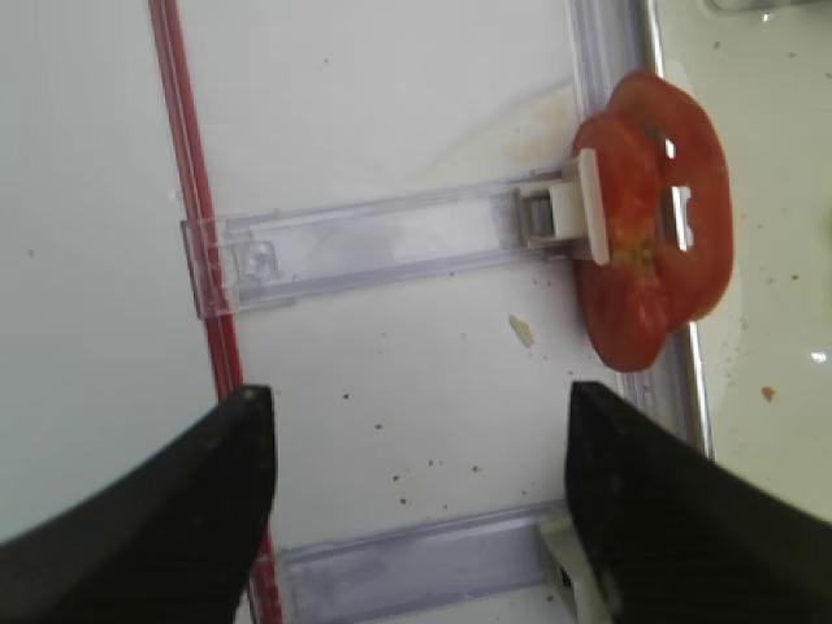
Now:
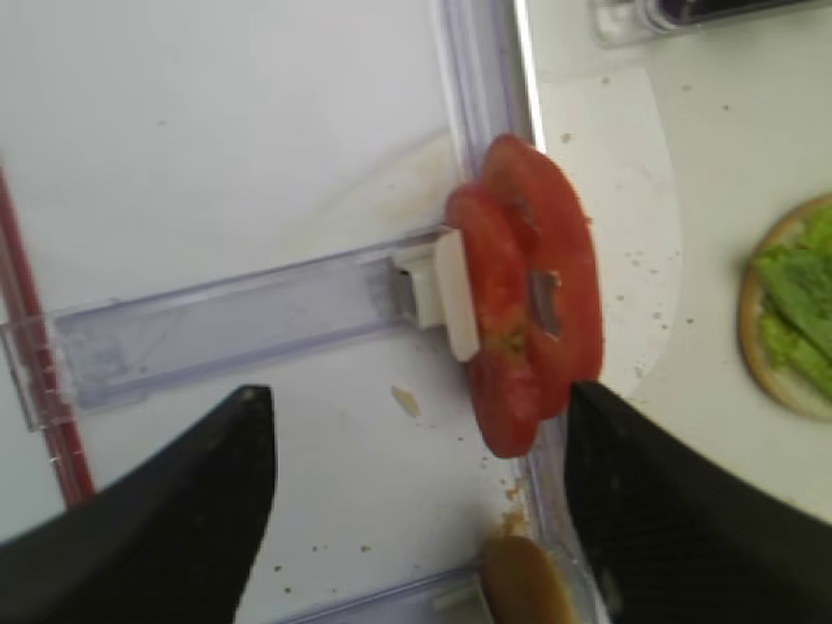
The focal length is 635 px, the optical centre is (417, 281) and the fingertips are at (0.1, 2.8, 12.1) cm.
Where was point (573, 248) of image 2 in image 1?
[707, 161]
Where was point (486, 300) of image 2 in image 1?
[620, 213]
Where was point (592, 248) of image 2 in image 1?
[724, 164]
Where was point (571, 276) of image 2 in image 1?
[703, 189]
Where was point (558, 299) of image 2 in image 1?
[689, 213]
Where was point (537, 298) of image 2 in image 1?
[667, 214]
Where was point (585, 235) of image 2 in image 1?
[718, 148]
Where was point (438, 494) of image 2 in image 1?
[547, 424]
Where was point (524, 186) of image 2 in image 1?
[657, 111]
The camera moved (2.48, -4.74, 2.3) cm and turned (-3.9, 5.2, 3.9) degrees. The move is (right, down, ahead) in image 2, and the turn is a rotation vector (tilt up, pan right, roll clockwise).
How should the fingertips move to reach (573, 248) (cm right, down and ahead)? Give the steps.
In image 1: (707, 161)
Lens distortion: small
With the camera's turn undone = (707, 161) rotated by (3.9, -5.2, -3.9) degrees = (634, 103)
Parallax in y = 103 - 248 = -145 px
Pixels from centre = 103 - 281 = -178 px
Depth = (focal length * move down - pixels from centre * move ahead) / parallax = (635 * (-4.74) - (-178) * 2.3) / (-145) = (-3009.9 - (-409.4)) / (-145) = -2600.5 / (-145) = 17.9 cm
Right of the camera = (x - centre x) * depth / focal length = (573 - 417) * 17.9 / 635 = 4.4 cm
Down from the camera = (y - centre y) * depth / focal length = (248 - 281) * 17.9 / 635 = -0.9 cm
Offset = (right, down, depth) - fingertips = (4.4, -0.9, 17.9) - (0.1, 2.8, 12.1) = (4.3, -3.7, 5.8) cm
Between the fingers? no
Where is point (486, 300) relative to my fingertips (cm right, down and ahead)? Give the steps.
In image 1: (620, 213)
Lens distortion: small
With the camera's turn undone = (620, 213) rotated by (3.9, -5.2, -3.9) degrees = (553, 159)
Parallax in y = 159 - 300 = -141 px
Pixels from centre = 159 - 281 = -122 px
Depth = (focal length * move down - pixels from centre * move ahead) / parallax = (635 * (-4.74) - (-122) * 2.3) / (-141) = (-3009.9 - (-280.6)) / (-141) = -2729.3 / (-141) = 19.4 cm
Right of the camera = (x - centre x) * depth / focal length = (486 - 417) * 19.4 / 635 = 2.1 cm
Down from the camera = (y - centre y) * depth / focal length = (300 - 281) * 19.4 / 635 = 0.6 cm
Offset = (right, down, depth) - fingertips = (2.1, 0.6, 19.4) - (0.1, 2.8, 12.1) = (2.0, -2.2, 7.3) cm
Between the fingers? no
